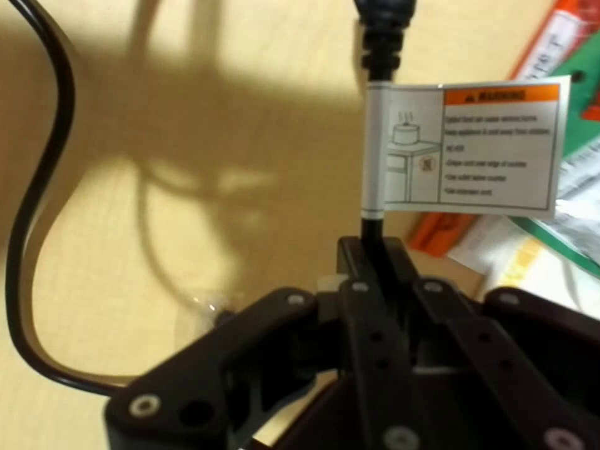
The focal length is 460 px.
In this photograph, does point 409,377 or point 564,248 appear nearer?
point 409,377

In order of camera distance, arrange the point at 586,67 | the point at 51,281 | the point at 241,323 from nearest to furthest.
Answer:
1. the point at 241,323
2. the point at 586,67
3. the point at 51,281

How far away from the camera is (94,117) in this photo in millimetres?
246

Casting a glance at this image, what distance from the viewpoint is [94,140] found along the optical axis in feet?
0.82

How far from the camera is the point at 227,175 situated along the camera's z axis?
0.27 metres

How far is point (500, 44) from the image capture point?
25.1cm

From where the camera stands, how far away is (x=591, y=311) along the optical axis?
29.9 cm

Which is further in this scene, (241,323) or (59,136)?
(59,136)

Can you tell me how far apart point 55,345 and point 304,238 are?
0.18 m

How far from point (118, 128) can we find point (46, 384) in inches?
7.51

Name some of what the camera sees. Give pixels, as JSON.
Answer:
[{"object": "cable", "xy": [41, 181]}, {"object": "white warning tag", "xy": [475, 147]}]

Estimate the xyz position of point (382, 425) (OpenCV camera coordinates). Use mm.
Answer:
(13, 32, 72)

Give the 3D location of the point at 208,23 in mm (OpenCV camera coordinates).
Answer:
(-47, -103, 234)

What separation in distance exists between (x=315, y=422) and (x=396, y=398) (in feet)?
0.05

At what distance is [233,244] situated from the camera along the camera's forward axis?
285mm

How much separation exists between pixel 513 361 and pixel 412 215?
200 millimetres

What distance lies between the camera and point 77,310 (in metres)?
0.29

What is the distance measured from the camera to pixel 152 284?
290 mm
